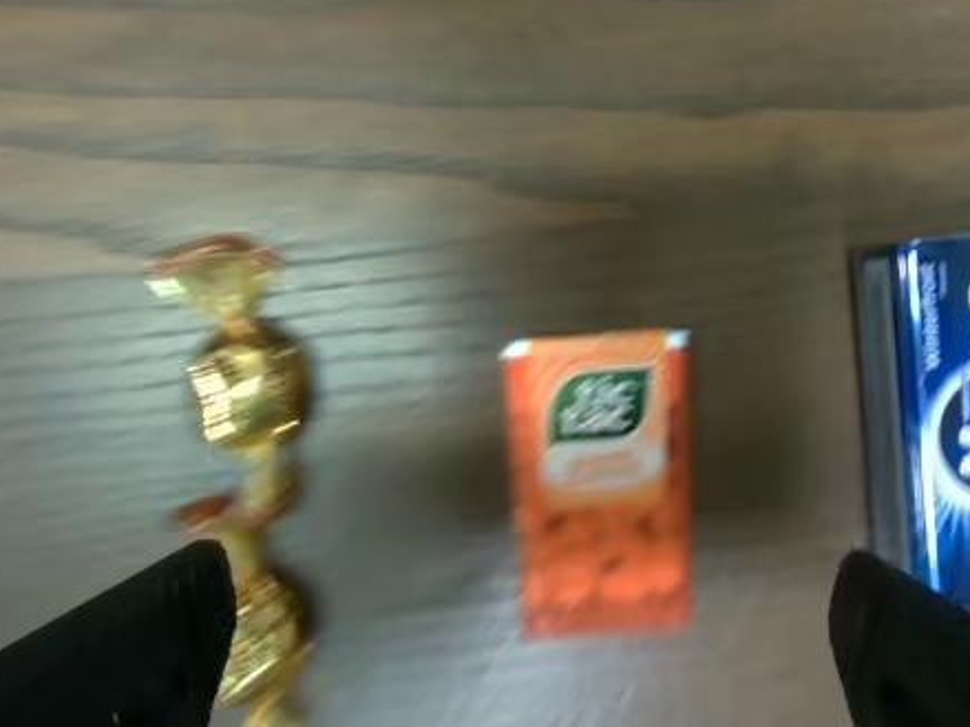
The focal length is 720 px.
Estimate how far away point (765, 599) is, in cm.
17.0
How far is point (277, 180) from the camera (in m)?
0.160
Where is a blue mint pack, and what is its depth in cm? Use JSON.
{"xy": [966, 297], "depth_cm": 14.6}
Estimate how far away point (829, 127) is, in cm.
16.9
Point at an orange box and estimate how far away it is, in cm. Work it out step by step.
Position in the image: (593, 385)
Opposite edges: (594, 337), (613, 630)
Span in pixels = √((613 - 594)² + (630 - 337)²) = 294 px
Physical span ≈ 6.4 cm
Depth = focal length × physical span / span in pixels = 720 × 6.4 / 294 = 15.7 cm
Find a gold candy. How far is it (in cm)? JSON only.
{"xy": [250, 381], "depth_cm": 14.7}
